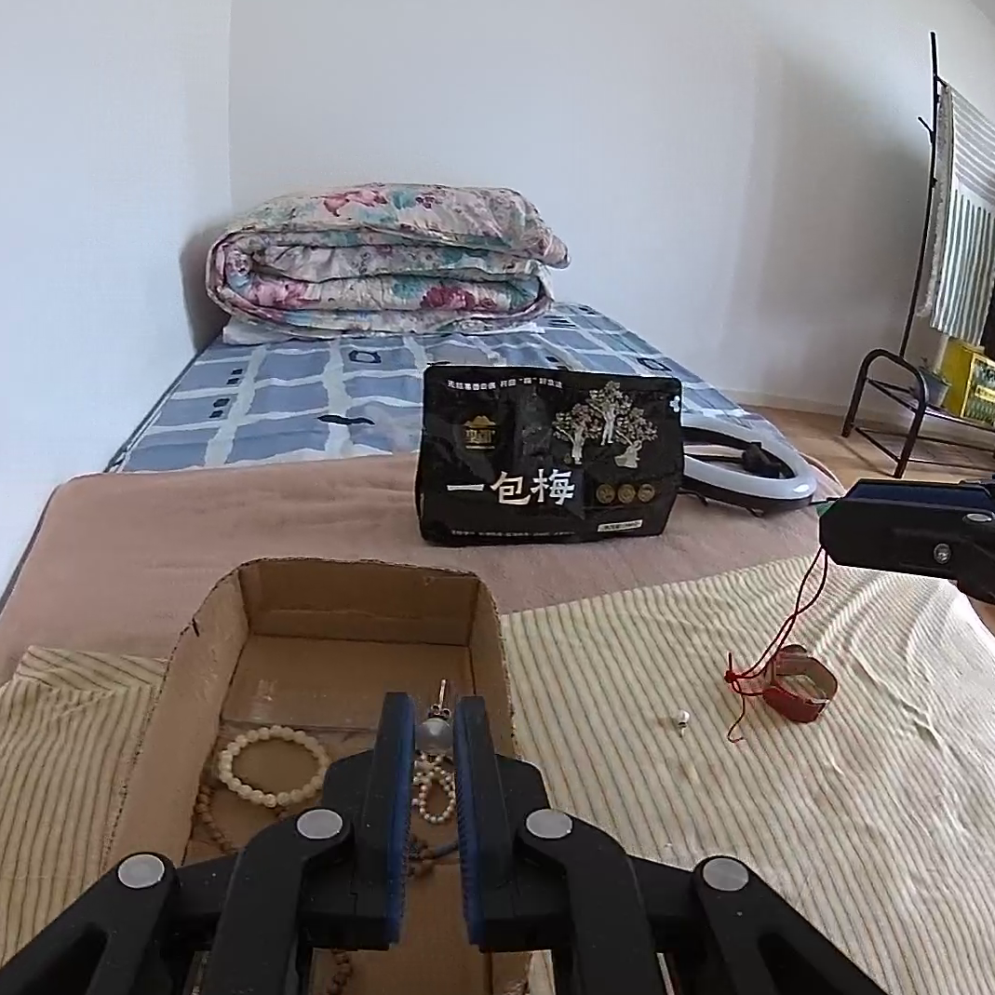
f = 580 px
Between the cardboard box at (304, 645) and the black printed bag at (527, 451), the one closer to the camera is the cardboard box.
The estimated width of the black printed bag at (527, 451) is 14.7 cm.
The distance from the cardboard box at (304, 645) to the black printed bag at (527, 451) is 23.7 cm.
